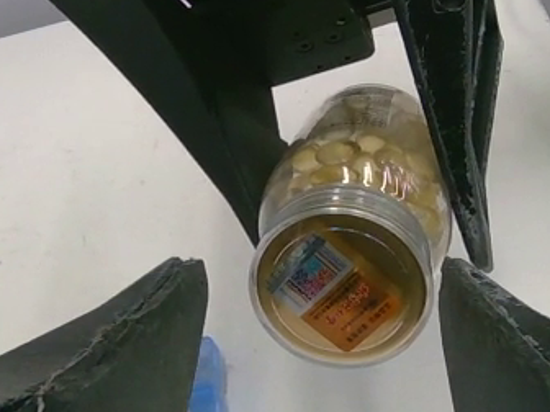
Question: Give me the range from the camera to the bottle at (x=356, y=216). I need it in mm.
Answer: 132

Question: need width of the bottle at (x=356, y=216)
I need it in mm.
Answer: 47

